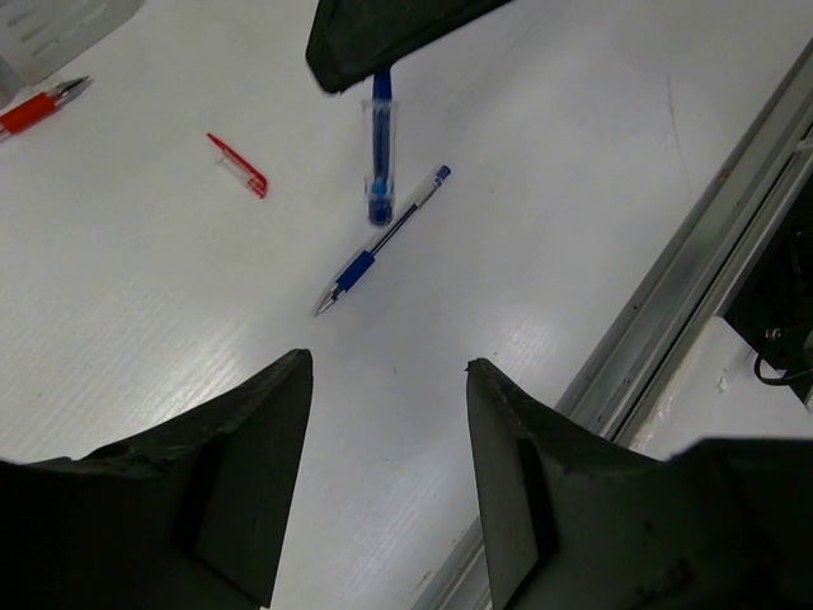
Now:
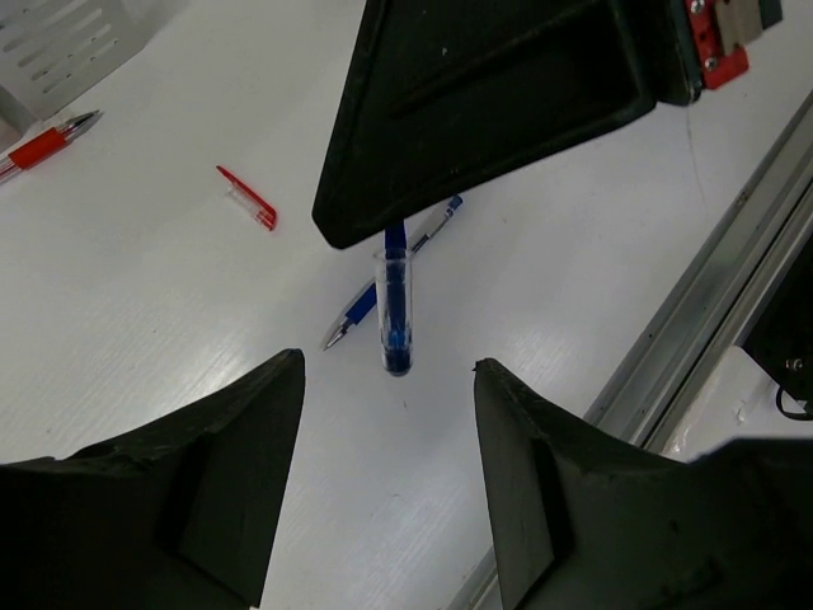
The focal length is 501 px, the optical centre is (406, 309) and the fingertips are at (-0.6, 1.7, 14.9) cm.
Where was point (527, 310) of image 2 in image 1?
[515, 282]
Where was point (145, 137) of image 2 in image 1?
[135, 105]
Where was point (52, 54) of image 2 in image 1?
[42, 15]
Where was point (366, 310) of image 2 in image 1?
[356, 278]
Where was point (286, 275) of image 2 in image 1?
[277, 242]
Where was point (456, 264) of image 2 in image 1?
[445, 235]
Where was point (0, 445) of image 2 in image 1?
out of view
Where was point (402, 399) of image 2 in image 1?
[391, 366]
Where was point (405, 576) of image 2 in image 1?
[396, 540]
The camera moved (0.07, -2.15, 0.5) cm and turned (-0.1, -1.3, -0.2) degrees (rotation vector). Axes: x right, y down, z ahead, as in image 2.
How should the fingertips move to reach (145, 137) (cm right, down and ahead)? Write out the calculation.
In image 1: (135, 105)
Lens distortion: small
With the camera's turn undone = (135, 105) rotated by (0.1, 1.3, 0.2) degrees = (150, 105)
Shift in y = 105 − 137 = -32 px
Pixels from centre = 105 − 309 = -204 px
Depth = (focal length × move down − pixels from centre × move ahead) ÷ shift = (501 × (-2.15) − (-204) × 0.5) ÷ (-32) = (-1077.15 − (-102)) ÷ (-32) = -975.15 ÷ (-32) = 30.5 cm
Right of the camera ≈ -16.1 cm
Down from the camera ≈ -10.6 cm
Offset = (right, down, depth) − fingertips = (-16.1, -10.6, 30.5) − (-0.6, 1.7, 14.9) = (-15.5, -12.3, 15.6) cm
Between the fingers? no
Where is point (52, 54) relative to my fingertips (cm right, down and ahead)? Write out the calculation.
In image 1: (42, 15)
Lens distortion: small
With the camera's turn undone = (42, 15) rotated by (0.1, 1.3, 0.2) degrees = (60, 17)
Shift in y = 17 − 54 = -37 px
Pixels from centre = 17 − 309 = -292 px
Depth = (focal length × move down − pixels from centre × move ahead) ÷ shift = (501 × (-2.15) − (-292) × 0.5) ÷ (-37) = (-1077.15 − (-146)) ÷ (-37) = -931.15 ÷ (-37) = 25.2 cm
Right of the camera ≈ -18.1 cm
Down from the camera ≈ -13.0 cm
Offset = (right, down, depth) − fingertips = (-18.1, -13.0, 25.2) − (-0.6, 1.7, 14.9) = (-17.5, -14.7, 10.3) cm
Between the fingers? no
